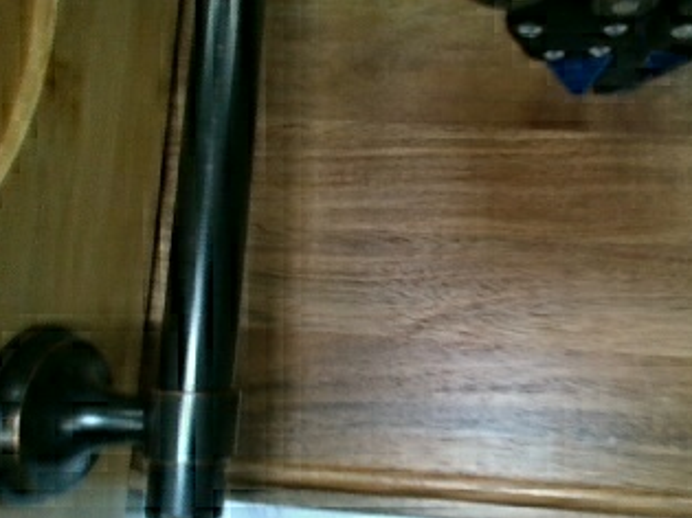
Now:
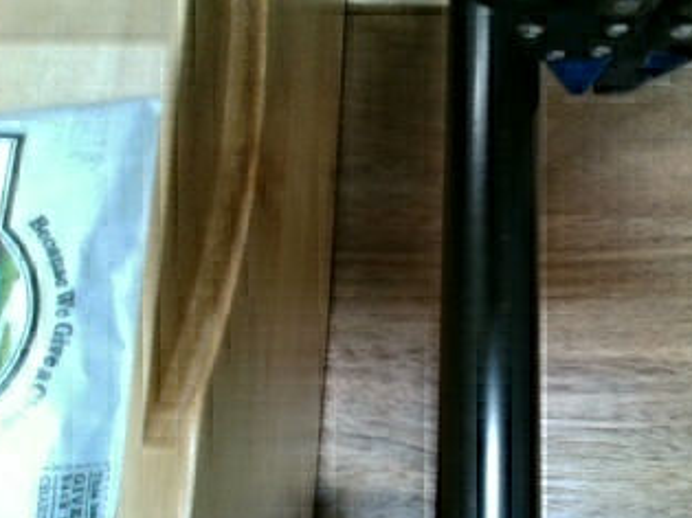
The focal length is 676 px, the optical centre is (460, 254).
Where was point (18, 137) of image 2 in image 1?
out of view
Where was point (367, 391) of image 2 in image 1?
hidden
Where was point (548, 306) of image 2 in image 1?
[320, 190]
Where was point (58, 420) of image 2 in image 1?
out of view
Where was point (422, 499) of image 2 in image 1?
hidden
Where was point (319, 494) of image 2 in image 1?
[144, 323]
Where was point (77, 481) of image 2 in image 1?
out of view
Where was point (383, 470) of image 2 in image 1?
hidden
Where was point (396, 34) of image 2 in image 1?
out of view
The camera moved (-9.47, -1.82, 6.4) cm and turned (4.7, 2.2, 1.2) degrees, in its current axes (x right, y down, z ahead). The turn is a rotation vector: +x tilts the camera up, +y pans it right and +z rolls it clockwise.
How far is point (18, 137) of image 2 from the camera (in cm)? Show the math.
Match in image 1: out of view, so can't triangulate
Estimated depth ≈ 17.8 cm
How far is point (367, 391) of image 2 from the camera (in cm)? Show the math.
Match in image 1: hidden, so can't triangulate
Estimated depth ≈ 20.6 cm
